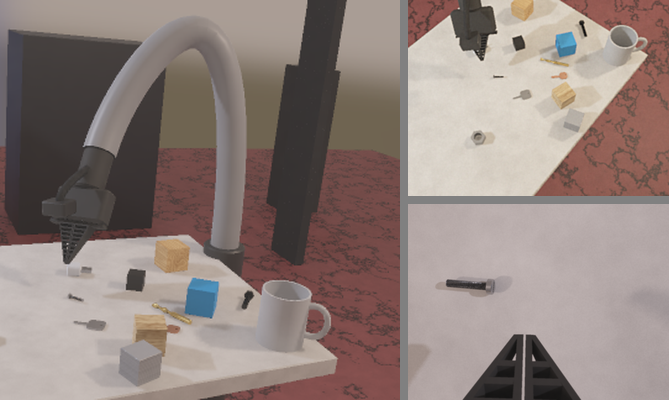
the bolt seen at (x=473, y=285) distance from lens: 13.4 cm.
the spot at pixel (x=432, y=318) range from camera: 14.1 cm.
the spot at pixel (x=620, y=324) range from camera: 13.6 cm.
range to the spot at pixel (x=408, y=359): 14.1 cm.
camera depth of the spot at pixel (x=614, y=324): 13.6 cm.
